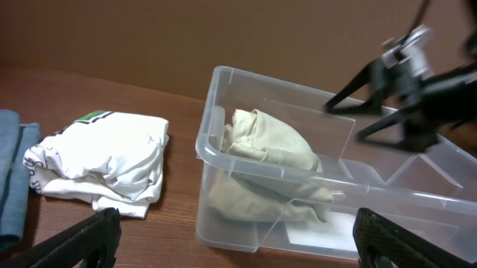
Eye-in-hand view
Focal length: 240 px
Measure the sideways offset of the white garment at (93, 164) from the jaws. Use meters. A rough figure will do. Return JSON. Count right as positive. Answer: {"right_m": -0.17}
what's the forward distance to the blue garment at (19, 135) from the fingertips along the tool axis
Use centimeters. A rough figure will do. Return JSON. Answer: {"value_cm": 20}
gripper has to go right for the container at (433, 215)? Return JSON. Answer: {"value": true}
